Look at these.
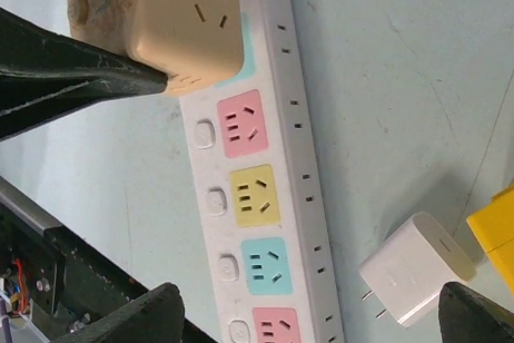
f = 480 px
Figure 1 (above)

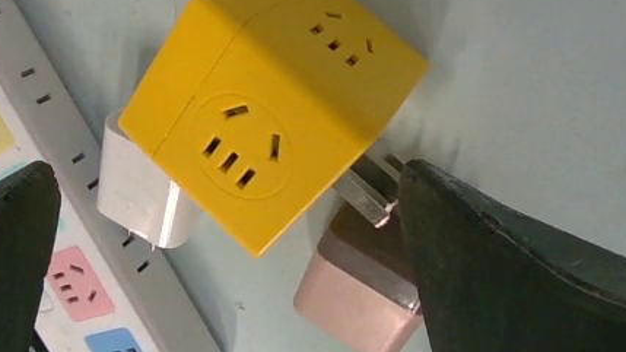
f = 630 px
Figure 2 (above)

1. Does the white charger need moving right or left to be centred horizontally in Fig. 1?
Left
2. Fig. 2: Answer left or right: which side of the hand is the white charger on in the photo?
Left
